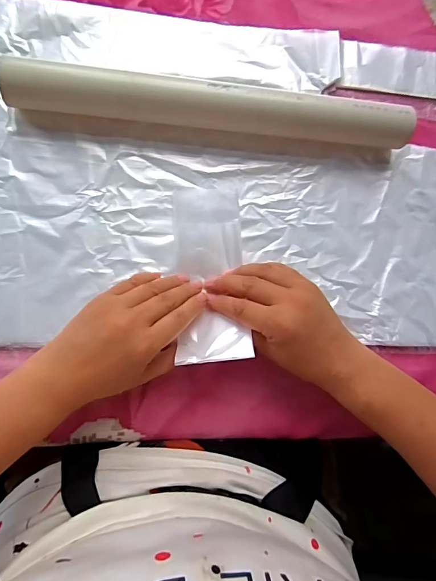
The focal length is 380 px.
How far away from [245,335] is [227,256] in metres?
0.08

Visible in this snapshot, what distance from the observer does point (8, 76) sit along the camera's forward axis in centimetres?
29.1

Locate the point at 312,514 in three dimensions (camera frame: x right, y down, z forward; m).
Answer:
(0.082, 0.195, 0.341)

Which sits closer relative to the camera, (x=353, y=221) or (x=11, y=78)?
(x=11, y=78)

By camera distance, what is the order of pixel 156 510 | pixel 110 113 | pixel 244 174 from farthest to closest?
pixel 244 174
pixel 110 113
pixel 156 510

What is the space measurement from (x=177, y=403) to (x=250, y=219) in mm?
180

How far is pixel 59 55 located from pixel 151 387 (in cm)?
30.8

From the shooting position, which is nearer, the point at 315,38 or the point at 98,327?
the point at 98,327

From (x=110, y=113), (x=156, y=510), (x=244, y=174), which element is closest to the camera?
(x=156, y=510)

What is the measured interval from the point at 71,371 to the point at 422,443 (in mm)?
265

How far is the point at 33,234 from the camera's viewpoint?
12.77 inches

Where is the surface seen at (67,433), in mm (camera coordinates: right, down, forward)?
(-130, 123, 329)

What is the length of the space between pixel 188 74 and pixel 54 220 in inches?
7.22

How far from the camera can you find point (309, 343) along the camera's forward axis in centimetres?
29.6

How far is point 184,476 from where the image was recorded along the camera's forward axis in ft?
1.01

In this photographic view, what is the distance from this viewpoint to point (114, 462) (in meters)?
0.32

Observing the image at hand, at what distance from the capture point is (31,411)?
26.0 cm

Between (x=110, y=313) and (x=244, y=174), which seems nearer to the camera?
(x=110, y=313)

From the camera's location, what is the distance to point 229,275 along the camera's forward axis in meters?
0.33

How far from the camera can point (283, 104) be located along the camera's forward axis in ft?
1.06

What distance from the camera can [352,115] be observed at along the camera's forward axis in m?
0.34

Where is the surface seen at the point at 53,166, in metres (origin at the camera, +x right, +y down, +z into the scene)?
(-0.146, -0.110, 0.329)

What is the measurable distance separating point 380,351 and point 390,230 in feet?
0.38
